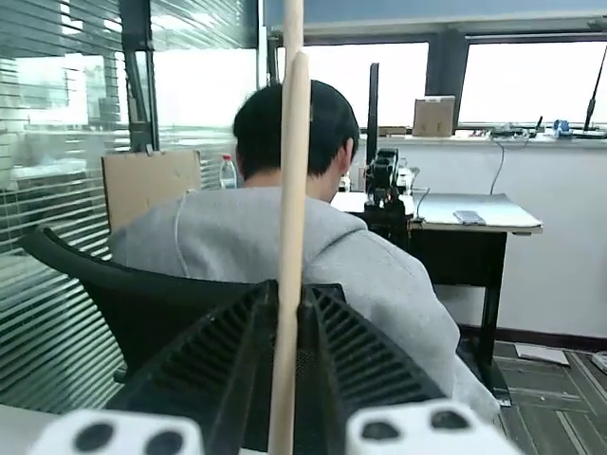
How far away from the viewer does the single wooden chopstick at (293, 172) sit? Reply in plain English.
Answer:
About 126mm from the camera.
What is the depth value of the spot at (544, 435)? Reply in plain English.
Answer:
1419mm from the camera.
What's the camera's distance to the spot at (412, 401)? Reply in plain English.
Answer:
About 83mm from the camera.
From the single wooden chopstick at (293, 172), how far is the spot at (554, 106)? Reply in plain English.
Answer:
Estimated: 2159mm.
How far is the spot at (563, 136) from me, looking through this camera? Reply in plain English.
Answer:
1833mm.
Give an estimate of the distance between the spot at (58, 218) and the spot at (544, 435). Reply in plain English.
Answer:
1578mm or so.
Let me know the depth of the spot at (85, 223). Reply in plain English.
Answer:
Somewhere near 1008mm.
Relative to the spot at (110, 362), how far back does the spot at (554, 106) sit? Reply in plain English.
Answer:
843mm, approximately.
